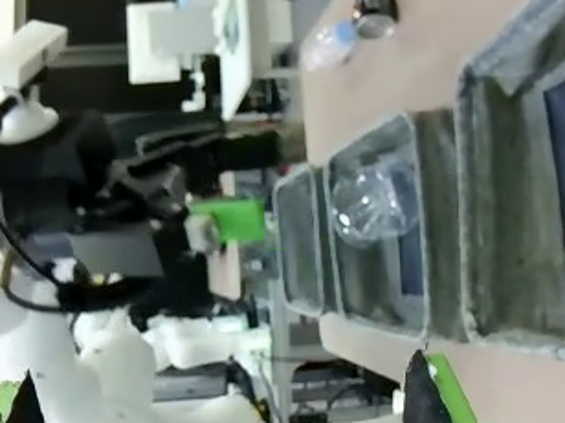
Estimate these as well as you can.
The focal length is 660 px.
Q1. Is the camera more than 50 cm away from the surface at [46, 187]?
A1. No

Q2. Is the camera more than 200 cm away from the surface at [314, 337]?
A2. Yes

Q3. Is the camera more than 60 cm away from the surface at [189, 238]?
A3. No

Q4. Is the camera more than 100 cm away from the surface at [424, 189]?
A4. No

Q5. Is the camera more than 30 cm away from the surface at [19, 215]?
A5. Yes

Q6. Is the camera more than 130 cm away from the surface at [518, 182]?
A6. No

